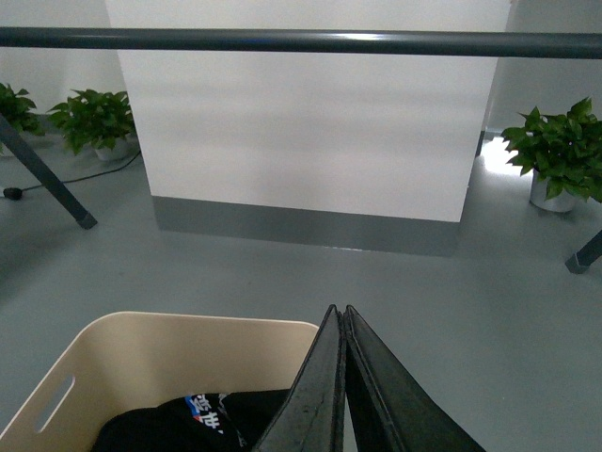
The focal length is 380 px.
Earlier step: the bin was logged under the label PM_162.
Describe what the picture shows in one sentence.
A dark pointed gripper is in front of a beige bin with black fabric in it, on a grey floor with a white panel and green potted plants in the background.
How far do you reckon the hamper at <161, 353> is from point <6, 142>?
About 709 mm.
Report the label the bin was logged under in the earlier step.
The bin was logged under the label PM_162.
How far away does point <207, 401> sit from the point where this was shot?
About 612 mm.
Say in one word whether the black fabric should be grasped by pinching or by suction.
Pinching
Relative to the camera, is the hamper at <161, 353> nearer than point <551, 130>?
Yes.
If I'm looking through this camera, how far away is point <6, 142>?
About 894 mm.
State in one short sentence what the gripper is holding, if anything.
The gripper does not appear to be holding anything.
